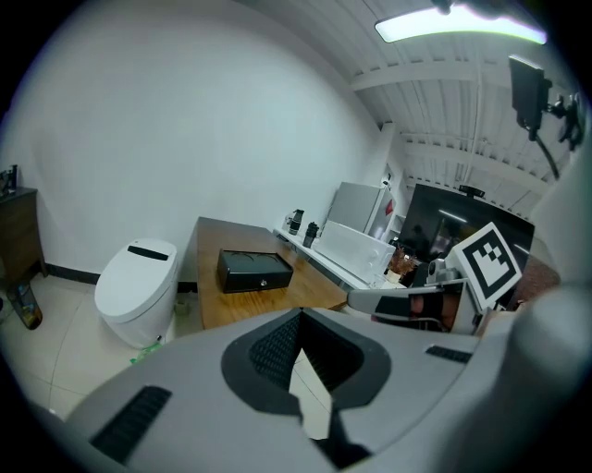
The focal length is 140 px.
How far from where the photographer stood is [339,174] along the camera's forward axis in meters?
1.587

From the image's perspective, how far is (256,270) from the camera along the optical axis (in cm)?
43.2

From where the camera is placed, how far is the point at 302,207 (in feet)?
4.842

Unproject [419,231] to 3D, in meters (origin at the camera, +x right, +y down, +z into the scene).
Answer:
(1.121, -0.061, 1.056)

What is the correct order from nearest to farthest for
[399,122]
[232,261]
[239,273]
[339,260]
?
[239,273]
[232,261]
[339,260]
[399,122]

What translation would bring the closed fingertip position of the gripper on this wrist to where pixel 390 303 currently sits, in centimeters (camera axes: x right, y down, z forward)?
(9.8, 2.2, 2.4)

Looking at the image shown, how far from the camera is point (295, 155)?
119.4 cm

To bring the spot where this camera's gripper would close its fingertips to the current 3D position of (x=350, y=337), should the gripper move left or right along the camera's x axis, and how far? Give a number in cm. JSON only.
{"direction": "right", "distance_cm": 1.7}

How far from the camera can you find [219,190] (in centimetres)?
96.2

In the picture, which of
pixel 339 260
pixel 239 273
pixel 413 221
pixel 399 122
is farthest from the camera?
pixel 399 122

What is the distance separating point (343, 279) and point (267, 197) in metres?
0.924

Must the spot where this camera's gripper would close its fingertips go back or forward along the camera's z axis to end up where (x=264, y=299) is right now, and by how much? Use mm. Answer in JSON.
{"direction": "forward", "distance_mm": 303}

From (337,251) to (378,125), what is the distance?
2.328 meters

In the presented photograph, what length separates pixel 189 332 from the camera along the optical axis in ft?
2.406

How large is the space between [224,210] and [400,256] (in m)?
1.394

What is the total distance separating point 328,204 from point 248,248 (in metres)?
1.230

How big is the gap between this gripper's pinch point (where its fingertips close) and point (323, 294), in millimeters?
497

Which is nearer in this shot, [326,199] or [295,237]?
[295,237]

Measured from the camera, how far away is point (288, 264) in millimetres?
538

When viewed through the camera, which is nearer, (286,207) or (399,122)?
(286,207)

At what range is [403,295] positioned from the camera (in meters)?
0.125

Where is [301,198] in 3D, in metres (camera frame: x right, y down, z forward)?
(0.030, -0.414, 1.418)

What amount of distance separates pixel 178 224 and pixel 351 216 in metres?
1.554

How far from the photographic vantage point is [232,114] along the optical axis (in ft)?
2.527

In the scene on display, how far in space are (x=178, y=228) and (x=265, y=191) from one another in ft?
2.548

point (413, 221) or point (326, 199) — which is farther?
point (326, 199)

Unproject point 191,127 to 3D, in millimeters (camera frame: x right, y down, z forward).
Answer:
(-721, -750, 665)
